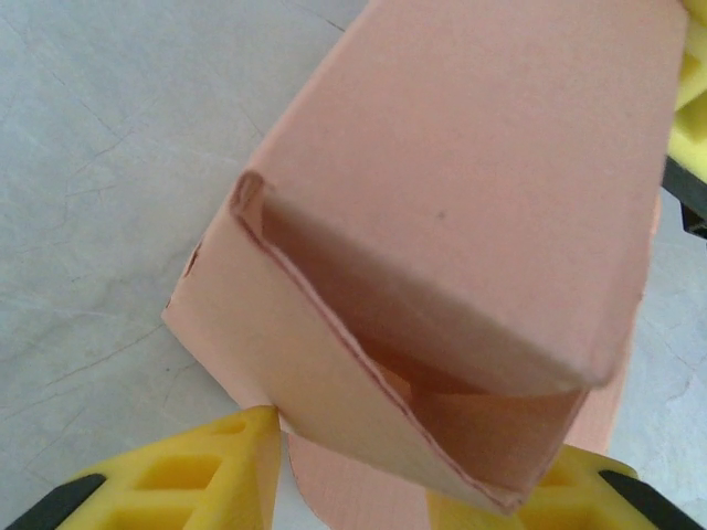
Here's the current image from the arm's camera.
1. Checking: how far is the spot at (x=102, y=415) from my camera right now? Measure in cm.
11.9 centimeters
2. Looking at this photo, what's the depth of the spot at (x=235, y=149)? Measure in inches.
5.9 inches
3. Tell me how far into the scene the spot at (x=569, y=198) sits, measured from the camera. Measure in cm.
4.2 centimeters
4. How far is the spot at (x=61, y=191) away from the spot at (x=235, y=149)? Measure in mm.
55 millimeters
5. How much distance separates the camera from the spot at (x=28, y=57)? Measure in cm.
12.8 centimeters
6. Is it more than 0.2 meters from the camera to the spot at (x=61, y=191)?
no
